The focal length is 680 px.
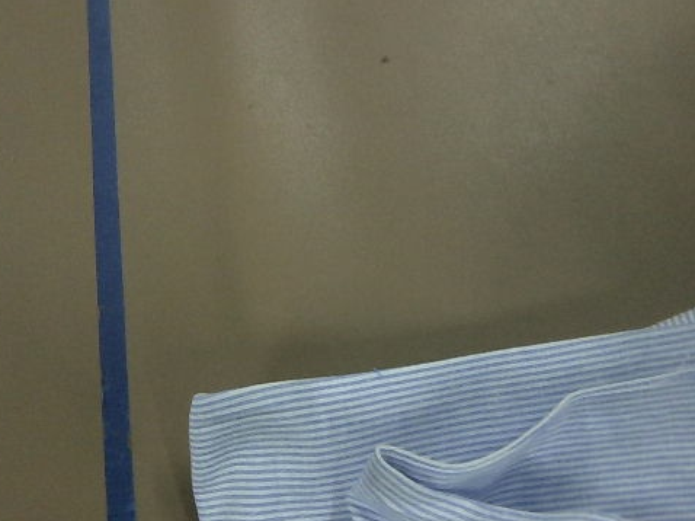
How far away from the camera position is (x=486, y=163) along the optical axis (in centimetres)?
28.1

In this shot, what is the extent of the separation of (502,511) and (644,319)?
0.332 ft

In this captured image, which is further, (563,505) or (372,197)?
(372,197)

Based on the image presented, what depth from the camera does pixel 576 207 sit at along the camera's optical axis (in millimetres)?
278

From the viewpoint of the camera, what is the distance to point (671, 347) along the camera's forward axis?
24.4 centimetres

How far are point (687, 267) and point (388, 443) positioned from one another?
142 millimetres

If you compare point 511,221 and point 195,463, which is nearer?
point 195,463

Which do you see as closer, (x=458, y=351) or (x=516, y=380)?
(x=516, y=380)

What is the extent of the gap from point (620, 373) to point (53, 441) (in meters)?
0.204

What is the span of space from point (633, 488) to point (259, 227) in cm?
16.4

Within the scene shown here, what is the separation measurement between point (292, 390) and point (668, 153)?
18.5cm

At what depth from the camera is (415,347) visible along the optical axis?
25.9 cm

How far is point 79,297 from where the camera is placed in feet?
0.838

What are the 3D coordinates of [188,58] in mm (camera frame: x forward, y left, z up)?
(285, 67, 85)

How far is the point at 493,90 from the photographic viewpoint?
0.950 feet

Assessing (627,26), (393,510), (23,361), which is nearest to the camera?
(393,510)

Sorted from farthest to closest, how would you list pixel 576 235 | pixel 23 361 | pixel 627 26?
pixel 627 26, pixel 576 235, pixel 23 361

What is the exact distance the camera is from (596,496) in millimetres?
231

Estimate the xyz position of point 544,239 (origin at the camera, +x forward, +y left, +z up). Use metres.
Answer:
(0.273, -0.079, 0.008)

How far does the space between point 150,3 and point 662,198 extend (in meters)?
0.230

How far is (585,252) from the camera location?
0.895 ft

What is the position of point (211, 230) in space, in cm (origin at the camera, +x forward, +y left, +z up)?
(26.6, 5.4, 1.2)

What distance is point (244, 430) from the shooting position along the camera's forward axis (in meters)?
0.228
